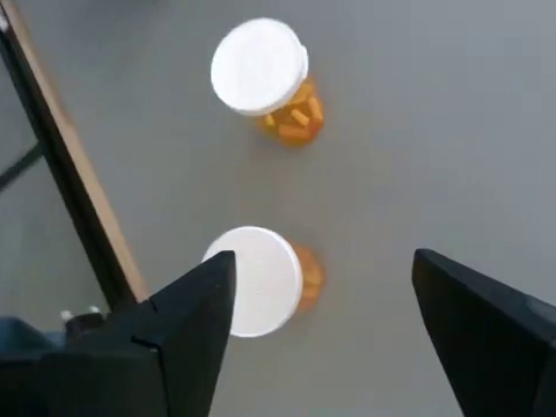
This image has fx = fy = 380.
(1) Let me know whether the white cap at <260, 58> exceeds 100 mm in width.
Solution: Nope
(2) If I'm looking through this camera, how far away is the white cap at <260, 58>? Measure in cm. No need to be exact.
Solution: 17
